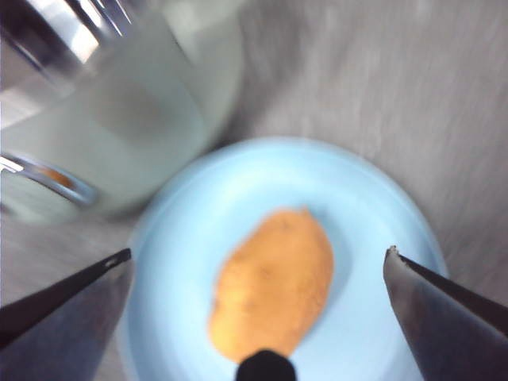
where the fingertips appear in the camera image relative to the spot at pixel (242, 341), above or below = above
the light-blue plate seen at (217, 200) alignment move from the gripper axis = 0.031 metres left; 0.030 metres down
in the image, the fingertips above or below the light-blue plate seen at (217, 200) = below
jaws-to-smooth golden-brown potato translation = 0.008 metres right; 0.039 metres down; 0.043 metres forward
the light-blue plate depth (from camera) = 0.263 metres
